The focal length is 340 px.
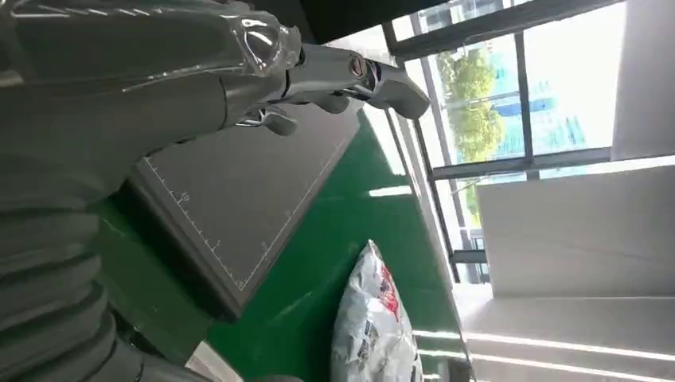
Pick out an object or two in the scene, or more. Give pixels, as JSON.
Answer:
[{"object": "parcel", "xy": [374, 326]}]

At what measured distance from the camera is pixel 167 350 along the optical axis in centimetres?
26.4
